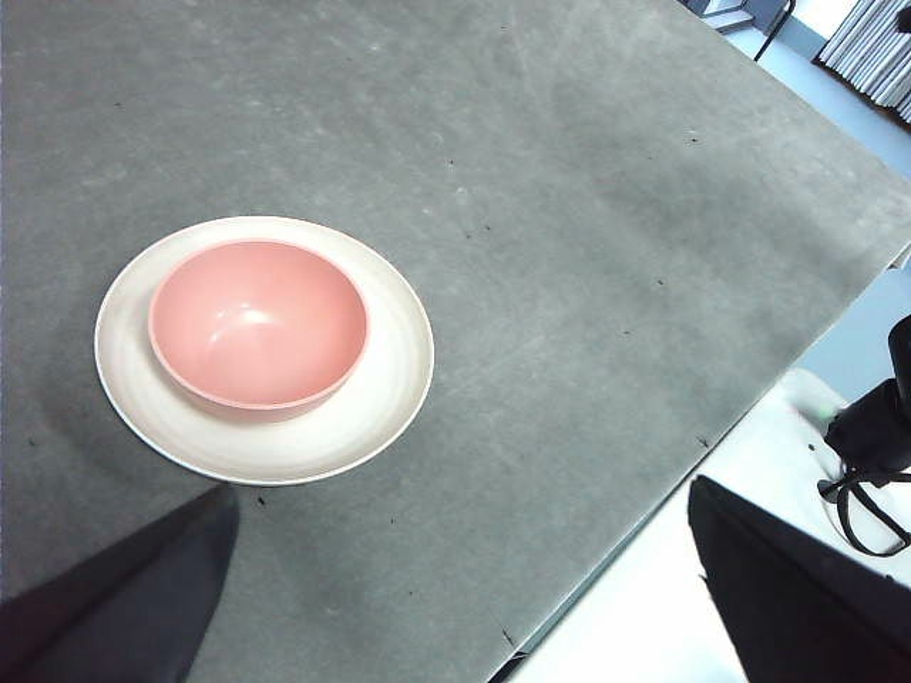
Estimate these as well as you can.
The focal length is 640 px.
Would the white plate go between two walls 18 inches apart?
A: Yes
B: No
A

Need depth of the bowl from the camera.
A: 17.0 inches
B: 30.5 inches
A

